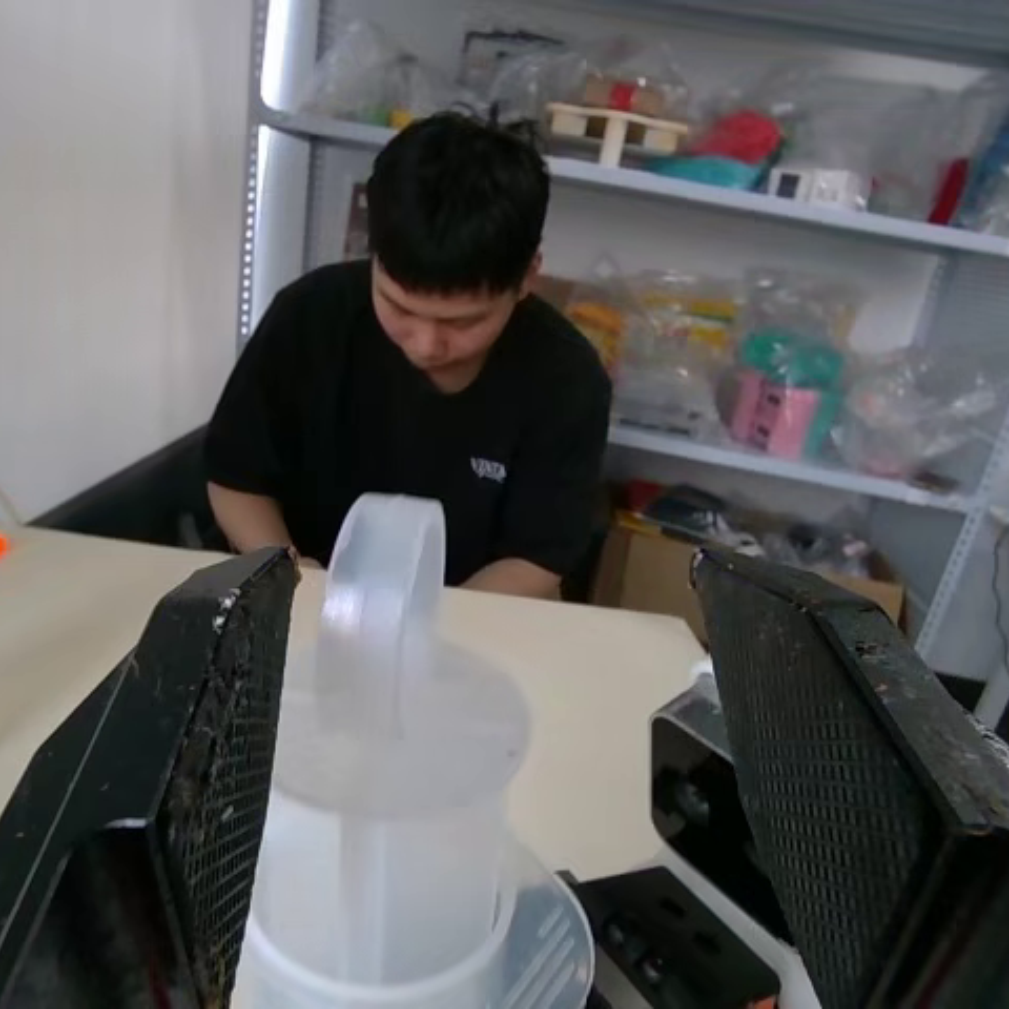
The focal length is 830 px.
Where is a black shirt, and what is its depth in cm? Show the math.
Location: (452, 400)
Edges: (226, 389), (600, 460)
Size in pixels = sqrt((600 - 226)^2 + (460 - 389)^2) = 381 px
True size ≈ 45.3 cm
Depth = focal length * true size / size in pixels = 830 * 45.3 / 381 = 98.7 cm
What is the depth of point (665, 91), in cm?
146.9
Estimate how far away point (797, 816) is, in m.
0.08
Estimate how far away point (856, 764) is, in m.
0.07
